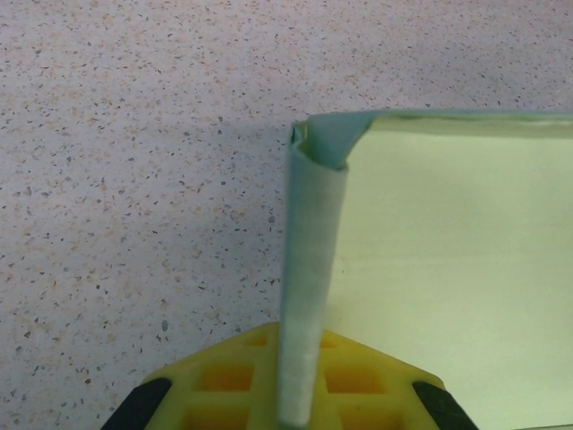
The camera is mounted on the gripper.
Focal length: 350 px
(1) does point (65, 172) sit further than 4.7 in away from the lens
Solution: yes
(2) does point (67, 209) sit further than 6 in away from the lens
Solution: yes
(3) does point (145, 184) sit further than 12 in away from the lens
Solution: no
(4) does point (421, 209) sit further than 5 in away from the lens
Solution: no
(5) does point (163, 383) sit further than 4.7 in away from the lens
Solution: no
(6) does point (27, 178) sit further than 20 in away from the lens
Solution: no
